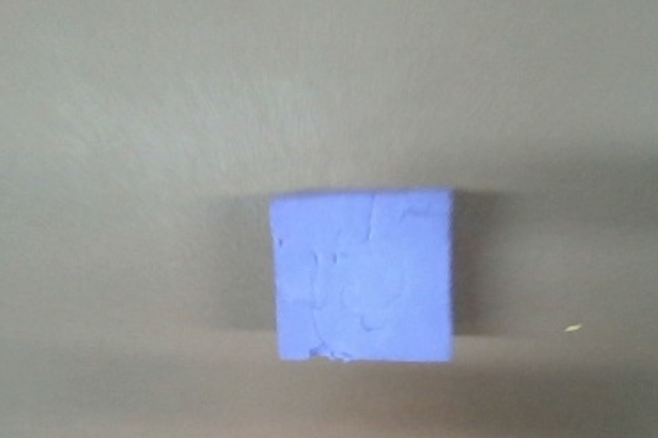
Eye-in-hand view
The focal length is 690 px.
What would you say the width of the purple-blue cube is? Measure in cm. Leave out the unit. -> 5.9
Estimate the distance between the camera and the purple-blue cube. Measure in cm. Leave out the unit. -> 23.6
